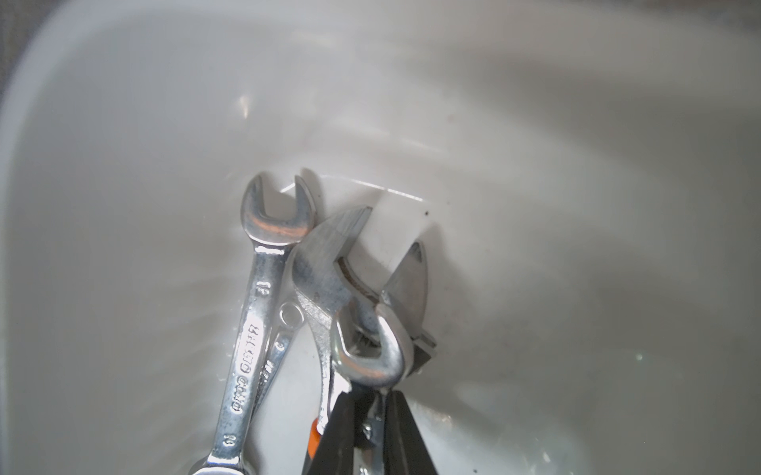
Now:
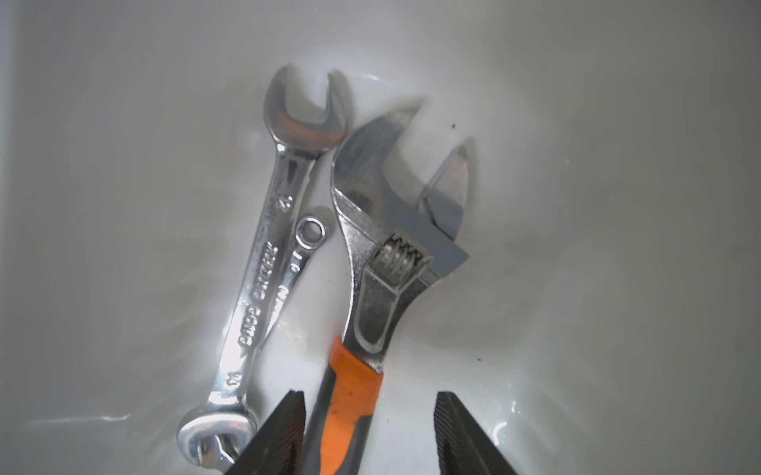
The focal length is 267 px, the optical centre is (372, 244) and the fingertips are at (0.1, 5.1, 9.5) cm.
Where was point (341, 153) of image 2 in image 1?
[302, 247]
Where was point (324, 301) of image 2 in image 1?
[310, 374]
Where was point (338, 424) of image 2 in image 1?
out of view
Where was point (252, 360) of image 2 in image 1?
[246, 423]
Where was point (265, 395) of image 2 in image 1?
[262, 454]
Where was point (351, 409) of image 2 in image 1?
out of view
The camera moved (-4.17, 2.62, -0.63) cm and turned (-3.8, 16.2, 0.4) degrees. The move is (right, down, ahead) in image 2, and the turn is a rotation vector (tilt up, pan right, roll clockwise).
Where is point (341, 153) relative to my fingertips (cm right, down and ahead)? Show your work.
Match in image 1: (302, 247)
Lens distortion: small
With the camera's turn undone = (302, 247) rotated by (3.8, -16.2, -0.4) degrees = (212, 229)
Shift in x = 212 - 341 = -129 px
Pixels from centre = 212 - 372 = -160 px
Depth = (focal length × move right - pixels from centre × move ahead) / shift = (267 × (-4.17) - (-160) × (-0.63)) / (-129) = (-1113.39 - 100.8) / (-129) = -1214.19 / (-129) = 9.4 cm
Right of the camera ≈ -1.1 cm
Down from the camera ≈ -3.0 cm
Offset = (right, down, depth) - fingertips = (-1.1, -3.0, 9.4) - (0.1, 5.1, 9.5) = (-1.2, -8.1, -0.1) cm
Would the fingertips close on that exact spot? no
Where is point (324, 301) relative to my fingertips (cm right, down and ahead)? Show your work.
Match in image 1: (310, 374)
Lens distortion: small
With the camera's turn undone = (310, 374) rotated by (3.8, -16.2, -0.4) degrees = (227, 367)
Shift in x = 227 - 324 = -97 px
Pixels from centre = 227 - 372 = -145 px
Depth = (focal length × move right - pixels from centre × move ahead) / shift = (267 × (-4.17) - (-145) × (-0.63)) / (-97) = (-1113.39 - 91.35) / (-97) = -1204.74 / (-97) = 12.4 cm
Right of the camera ≈ -2.2 cm
Down from the camera ≈ 2.5 cm
Offset = (right, down, depth) - fingertips = (-2.2, 2.5, 12.4) - (0.1, 5.1, 9.5) = (-2.3, -2.6, 2.9) cm
Would the fingertips close on that exact spot? no
